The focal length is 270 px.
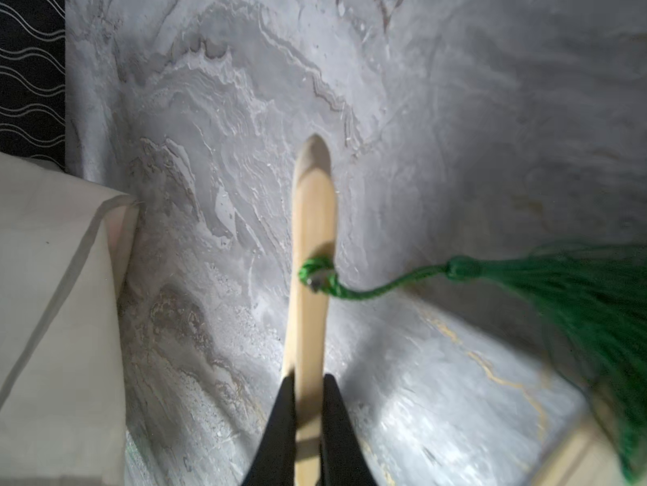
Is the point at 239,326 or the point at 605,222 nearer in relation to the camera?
the point at 605,222

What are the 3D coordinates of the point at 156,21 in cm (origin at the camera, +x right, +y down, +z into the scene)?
(-14.5, -17.9, 22.7)

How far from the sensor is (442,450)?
4.47 inches

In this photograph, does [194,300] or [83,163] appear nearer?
[194,300]

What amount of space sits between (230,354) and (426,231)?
0.524 feet

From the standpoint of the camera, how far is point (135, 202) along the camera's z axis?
0.865ft

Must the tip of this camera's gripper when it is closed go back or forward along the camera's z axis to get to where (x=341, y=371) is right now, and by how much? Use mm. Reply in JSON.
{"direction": "forward", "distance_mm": 44}

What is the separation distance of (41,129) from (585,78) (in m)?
0.71

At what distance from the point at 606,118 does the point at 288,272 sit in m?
0.14

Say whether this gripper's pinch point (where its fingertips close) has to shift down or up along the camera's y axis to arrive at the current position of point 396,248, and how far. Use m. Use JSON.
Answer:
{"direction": "up", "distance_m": 0.047}

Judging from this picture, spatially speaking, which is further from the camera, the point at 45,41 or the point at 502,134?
the point at 45,41

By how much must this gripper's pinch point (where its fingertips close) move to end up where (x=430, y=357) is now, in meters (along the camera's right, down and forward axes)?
(0.047, -0.006, 0.018)

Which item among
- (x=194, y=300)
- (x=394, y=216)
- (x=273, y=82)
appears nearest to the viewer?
(x=394, y=216)

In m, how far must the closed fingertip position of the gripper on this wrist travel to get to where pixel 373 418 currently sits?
0.05

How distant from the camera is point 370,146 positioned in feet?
0.40

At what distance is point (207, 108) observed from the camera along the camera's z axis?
19.2cm

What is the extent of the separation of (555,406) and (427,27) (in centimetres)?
13.2

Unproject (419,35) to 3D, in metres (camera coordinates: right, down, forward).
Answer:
(0.038, -0.076, 0.107)

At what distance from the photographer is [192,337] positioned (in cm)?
22.6

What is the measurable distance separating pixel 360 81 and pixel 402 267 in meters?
0.08

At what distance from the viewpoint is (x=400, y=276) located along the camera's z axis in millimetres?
119

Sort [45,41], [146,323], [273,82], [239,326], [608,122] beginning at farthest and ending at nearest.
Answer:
[45,41]
[146,323]
[239,326]
[273,82]
[608,122]

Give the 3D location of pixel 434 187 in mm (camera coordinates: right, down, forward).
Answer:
(43, -20, 108)

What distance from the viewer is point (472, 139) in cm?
10.0

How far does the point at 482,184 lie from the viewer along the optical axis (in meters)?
0.10

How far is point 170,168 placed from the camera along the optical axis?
228 mm

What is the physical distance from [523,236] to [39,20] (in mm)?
717
